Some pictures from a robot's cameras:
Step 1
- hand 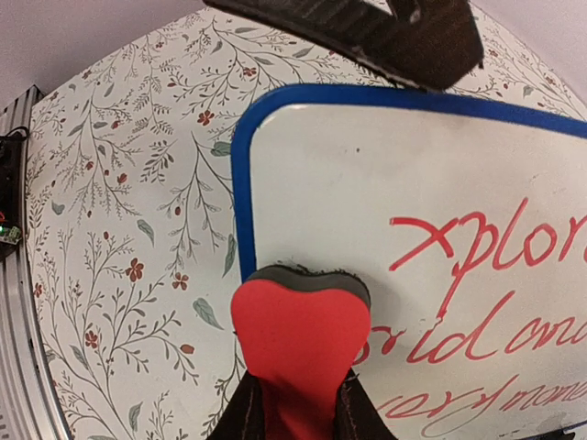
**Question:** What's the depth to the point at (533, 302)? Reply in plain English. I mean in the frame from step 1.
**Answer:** The depth is 0.096 metres.

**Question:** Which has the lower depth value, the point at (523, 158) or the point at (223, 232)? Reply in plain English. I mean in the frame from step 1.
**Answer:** The point at (523, 158) sits closer.

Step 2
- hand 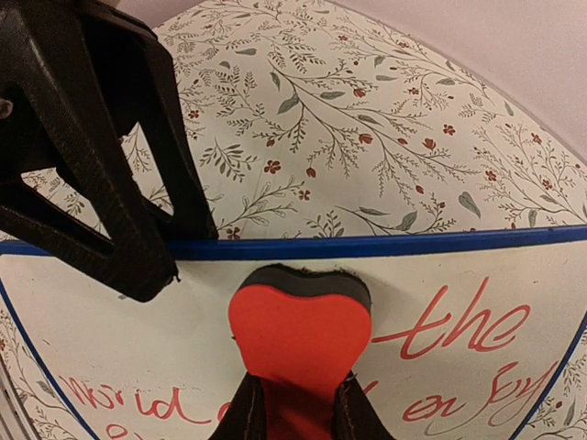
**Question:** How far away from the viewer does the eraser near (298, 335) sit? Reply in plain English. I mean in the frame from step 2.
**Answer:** About 0.077 metres.

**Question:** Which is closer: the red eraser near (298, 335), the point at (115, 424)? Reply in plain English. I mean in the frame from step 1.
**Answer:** The red eraser near (298, 335) is closer to the camera.

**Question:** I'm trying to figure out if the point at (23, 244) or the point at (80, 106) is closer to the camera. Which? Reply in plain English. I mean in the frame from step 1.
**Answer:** The point at (23, 244), it seems.

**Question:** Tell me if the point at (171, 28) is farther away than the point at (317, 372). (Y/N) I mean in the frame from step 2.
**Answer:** Y

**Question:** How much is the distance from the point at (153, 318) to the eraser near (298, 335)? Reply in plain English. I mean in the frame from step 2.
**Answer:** Close to 0.062 metres.

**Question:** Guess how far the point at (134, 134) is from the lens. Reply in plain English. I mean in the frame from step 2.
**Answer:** Around 0.340 metres.

